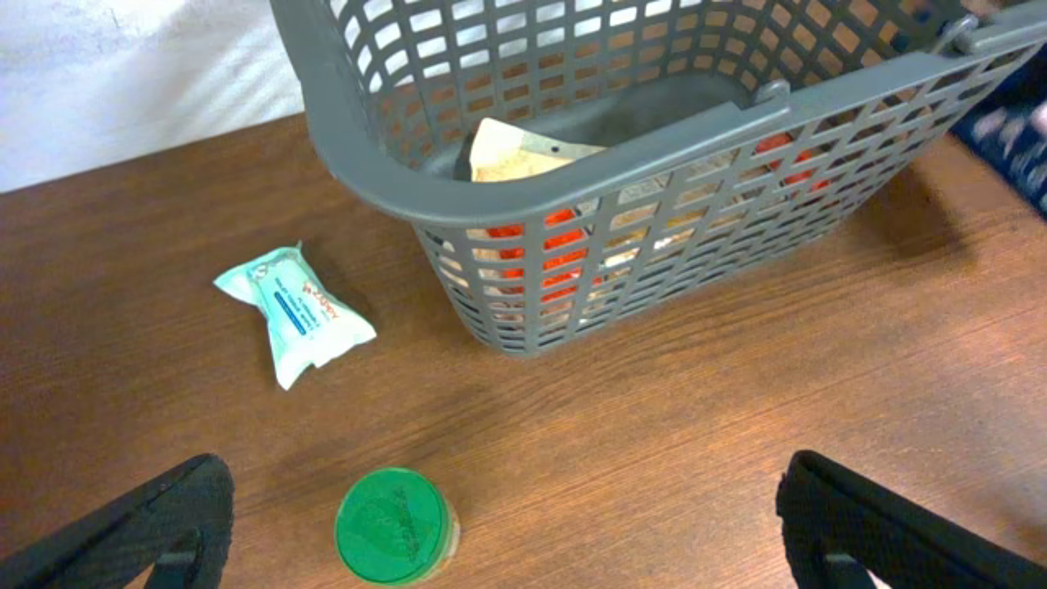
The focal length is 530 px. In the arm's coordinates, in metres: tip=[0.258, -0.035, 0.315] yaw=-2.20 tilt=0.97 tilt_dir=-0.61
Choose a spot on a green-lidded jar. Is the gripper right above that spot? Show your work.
Green-lidded jar: pixel (398, 530)
Spot straight below the gripper: (533, 566)
Error right in the image ≈ -0.080 m
Error up in the image ≈ 0.015 m
Image right, in the arm's axes = (cos(yaw), sin(yaw)) = (cos(-2.20), sin(-2.20)) = (-0.589, -0.808)
Image up, in the arm's axes = (-sin(yaw), cos(yaw)) = (0.808, -0.589)
Move = error right × image right + error up × image up = -0.080 × (-0.589, -0.808) + 0.015 × (0.808, -0.589) = (0.059, 0.056) m
Target = tip + move = (0.258, -0.035) + (0.059, 0.056) = (0.317, 0.021) m
Length of the move = √(0.059² + 0.056²) = 0.081 m
Lined up (within 0.02 m)? 0.081 ≥ 0.02, so no
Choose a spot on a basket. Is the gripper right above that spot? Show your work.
Basket: pixel (764, 103)
Spot straight below the gripper: (533, 566)
Error right in the image ≈ 0.091 m
Error up in the image ≈ 0.148 m
Image right, in the arm's axes = (cos(yaw), sin(yaw)) = (cos(-2.20), sin(-2.20)) = (-0.589, -0.808)
Image up, in the arm's axes = (-sin(yaw), cos(yaw)) = (0.808, -0.589)
Move = error right × image right + error up × image up = 0.091 × (-0.589, -0.808) + 0.148 × (0.808, -0.589) = (0.066, -0.161) m
Target = tip + move = (0.258, -0.035) + (0.066, -0.161) = (0.324, -0.196) m
Length of the move = √(0.066² + (-0.161)²) = 0.174 m
Lined up (within 0.02 m)? 0.174 ≥ 0.02, so no
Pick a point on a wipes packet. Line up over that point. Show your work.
Wipes packet: pixel (318, 328)
Spot straight below the gripper: (533, 566)
Error right in the image ≈ -0.178 m
Error up in the image ≈ 0.175 m
Image right, in the arm's axes = (cos(yaw), sin(yaw)) = (cos(-2.20), sin(-2.20)) = (-0.589, -0.808)
Image up, in the arm's axes = (-sin(yaw), cos(yaw)) = (0.808, -0.589)
Move = error right × image right + error up × image up = -0.178 × (-0.589, -0.808) + 0.175 × (0.808, -0.589) = (0.246, 0.041) m
Target = tip + move = (0.258, -0.035) + (0.246, 0.041) = (0.504, 0.006) m
Length of the move = √(0.246² + 0.041²) = 0.249 m
Lined up before the move (within 0.02 m)? 0.249 ≥ 0.02, so no
